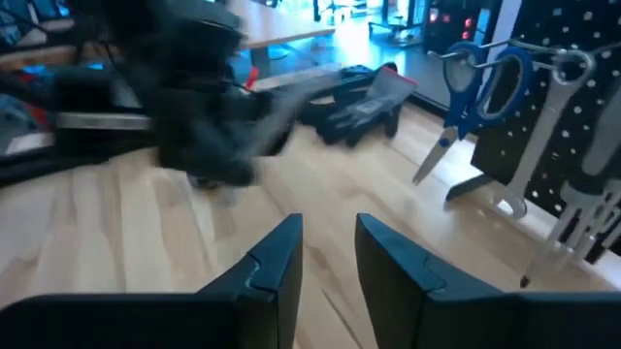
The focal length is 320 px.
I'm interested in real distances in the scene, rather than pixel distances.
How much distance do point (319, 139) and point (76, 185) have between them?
0.38m

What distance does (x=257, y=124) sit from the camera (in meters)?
0.24

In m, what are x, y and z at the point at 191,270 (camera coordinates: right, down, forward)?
(-0.125, 0.106, 0.336)

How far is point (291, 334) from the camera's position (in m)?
0.08

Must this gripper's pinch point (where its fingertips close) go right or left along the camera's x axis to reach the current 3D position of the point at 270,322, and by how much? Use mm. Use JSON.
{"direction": "left", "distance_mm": 17}

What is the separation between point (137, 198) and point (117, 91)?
283 mm

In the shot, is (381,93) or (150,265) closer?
(150,265)

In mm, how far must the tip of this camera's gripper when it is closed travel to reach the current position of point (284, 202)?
312

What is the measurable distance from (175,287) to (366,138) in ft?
1.19

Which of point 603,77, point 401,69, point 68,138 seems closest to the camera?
point 68,138

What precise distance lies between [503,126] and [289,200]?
10.78 inches

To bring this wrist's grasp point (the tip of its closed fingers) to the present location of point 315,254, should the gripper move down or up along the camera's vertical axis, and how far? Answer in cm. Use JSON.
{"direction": "down", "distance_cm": 7.2}

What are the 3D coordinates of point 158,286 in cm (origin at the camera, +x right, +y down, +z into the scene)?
(-15.5, 11.8, 32.3)

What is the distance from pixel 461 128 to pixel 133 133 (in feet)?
0.98

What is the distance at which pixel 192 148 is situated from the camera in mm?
213

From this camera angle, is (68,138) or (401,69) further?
(401,69)

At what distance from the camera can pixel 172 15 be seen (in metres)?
0.22

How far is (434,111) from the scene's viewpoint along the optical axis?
0.59m

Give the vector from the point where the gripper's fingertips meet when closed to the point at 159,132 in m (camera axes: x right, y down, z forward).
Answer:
(-0.110, -0.045, 0.101)

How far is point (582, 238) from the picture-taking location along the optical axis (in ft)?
0.91

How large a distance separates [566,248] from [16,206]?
65.3cm

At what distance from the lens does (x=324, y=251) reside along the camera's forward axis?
34.8 centimetres

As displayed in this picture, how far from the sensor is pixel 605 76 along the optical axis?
0.27 meters

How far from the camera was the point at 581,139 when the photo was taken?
0.30 metres

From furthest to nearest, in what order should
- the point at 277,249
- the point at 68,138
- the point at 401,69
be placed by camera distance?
the point at 401,69
the point at 68,138
the point at 277,249

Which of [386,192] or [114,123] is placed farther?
[386,192]

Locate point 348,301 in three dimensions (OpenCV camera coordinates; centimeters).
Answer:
(3.8, 12.3, 29.9)
